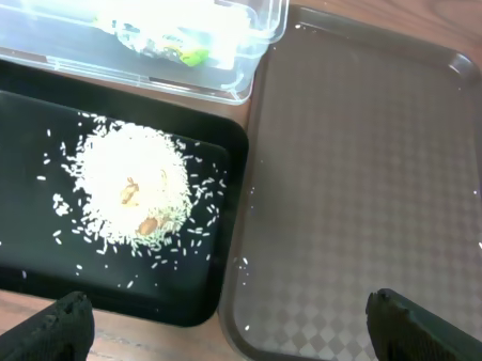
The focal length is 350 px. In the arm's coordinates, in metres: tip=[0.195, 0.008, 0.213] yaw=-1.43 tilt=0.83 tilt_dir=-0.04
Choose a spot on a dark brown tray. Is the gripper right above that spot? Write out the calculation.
Dark brown tray: pixel (371, 207)
Going straight down, the gripper lands at: (175, 314)
Gap right in the image ≈ 0.200 m
Gap up in the image ≈ 0.109 m
Image right, in the arm's axes = (cos(yaw), sin(yaw)) = (cos(-1.43), sin(-1.43)) = (0.140, -0.990)
Image up, in the arm's axes = (-sin(yaw), cos(yaw)) = (0.990, 0.140)
Move = gap right * image right + gap up * image up = 0.200 * (0.140, -0.990) + 0.109 * (0.990, 0.140) = (0.136, -0.183) m
New position = tip + move = (0.195, 0.008) + (0.136, -0.183) = (0.331, -0.175) m
Distance to move = sqrt(0.136^2 + (-0.183)^2) = 0.228 m
Lined up (within 0.02 m)? 0.228 >= 0.02, so no
